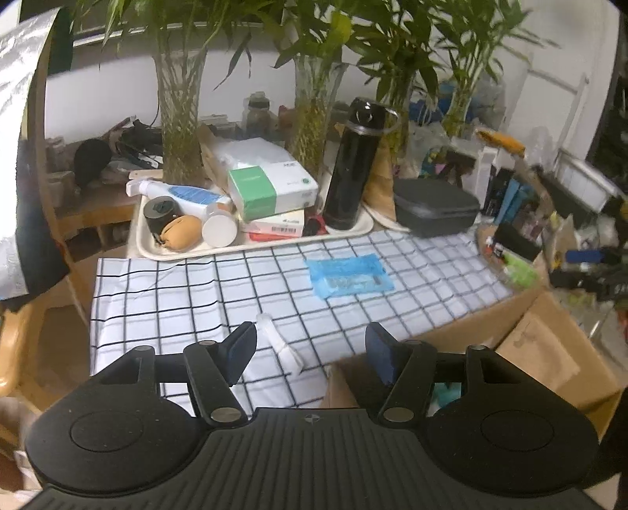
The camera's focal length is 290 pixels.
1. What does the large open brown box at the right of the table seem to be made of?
Corrugated cardboard
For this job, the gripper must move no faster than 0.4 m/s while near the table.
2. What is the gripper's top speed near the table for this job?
0.4 m/s
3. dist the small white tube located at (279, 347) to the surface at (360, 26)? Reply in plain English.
The vector from the small white tube located at (279, 347) to the surface at (360, 26) has a length of 64.0 cm.
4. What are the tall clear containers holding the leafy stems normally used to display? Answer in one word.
Plants
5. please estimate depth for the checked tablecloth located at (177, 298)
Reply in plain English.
Seen from the camera, the checked tablecloth located at (177, 298) lies at a depth of 36.3 cm.
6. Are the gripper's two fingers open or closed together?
Open, with a gap between
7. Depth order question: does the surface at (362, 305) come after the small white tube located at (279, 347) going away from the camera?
Yes
